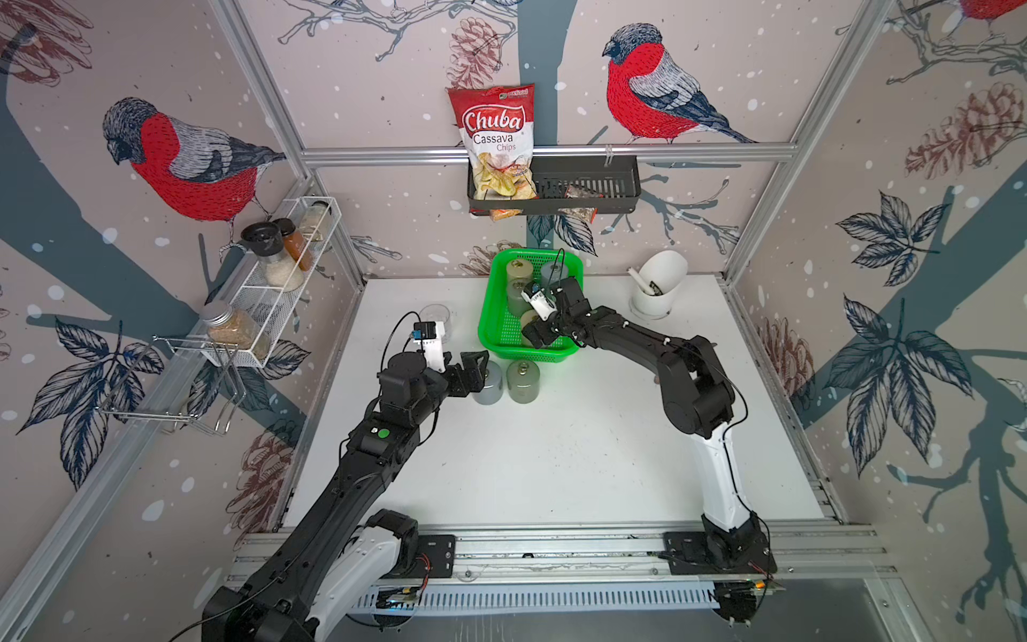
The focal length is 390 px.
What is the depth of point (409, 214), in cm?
111.4
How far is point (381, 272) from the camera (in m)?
1.254
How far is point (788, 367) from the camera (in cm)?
101.1
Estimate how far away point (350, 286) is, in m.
1.242
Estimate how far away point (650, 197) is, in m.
1.092
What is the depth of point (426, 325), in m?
0.663
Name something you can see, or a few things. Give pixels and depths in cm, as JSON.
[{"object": "red cassava chips bag", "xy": [499, 131], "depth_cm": 83.1}, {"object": "white spoon in holder", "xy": [630, 270], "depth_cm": 103.8}, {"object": "white wire spice rack", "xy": [270, 273], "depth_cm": 74.6}, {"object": "orange spice bottle", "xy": [294, 245], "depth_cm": 76.4}, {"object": "black lid spice jar", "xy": [264, 239], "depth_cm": 69.1}, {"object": "white utensil holder cup", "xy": [664, 271], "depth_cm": 106.9}]
